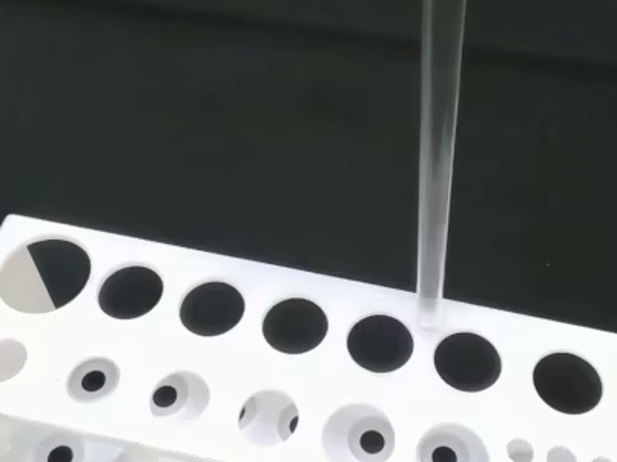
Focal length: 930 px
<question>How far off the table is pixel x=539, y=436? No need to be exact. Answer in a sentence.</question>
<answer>It's 9 centimeters up.</answer>
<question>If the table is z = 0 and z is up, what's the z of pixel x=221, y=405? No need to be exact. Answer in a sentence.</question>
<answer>It's 9 centimeters up.</answer>
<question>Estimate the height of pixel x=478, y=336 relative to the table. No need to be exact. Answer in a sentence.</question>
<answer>Its height is 8 centimeters.</answer>
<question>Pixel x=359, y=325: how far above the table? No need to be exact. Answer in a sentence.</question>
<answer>Its height is 8 centimeters.</answer>
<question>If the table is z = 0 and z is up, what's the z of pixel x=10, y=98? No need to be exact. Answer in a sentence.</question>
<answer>Its height is 0 centimeters.</answer>
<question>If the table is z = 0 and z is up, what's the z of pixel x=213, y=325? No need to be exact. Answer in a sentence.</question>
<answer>Its height is 6 centimeters.</answer>
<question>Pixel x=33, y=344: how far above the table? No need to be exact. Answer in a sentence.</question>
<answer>It's 9 centimeters up.</answer>
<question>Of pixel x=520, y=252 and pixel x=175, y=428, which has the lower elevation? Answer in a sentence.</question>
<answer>Pixel x=520, y=252 is lower.</answer>
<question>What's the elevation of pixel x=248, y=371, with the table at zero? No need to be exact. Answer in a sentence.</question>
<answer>It's 9 centimeters up.</answer>
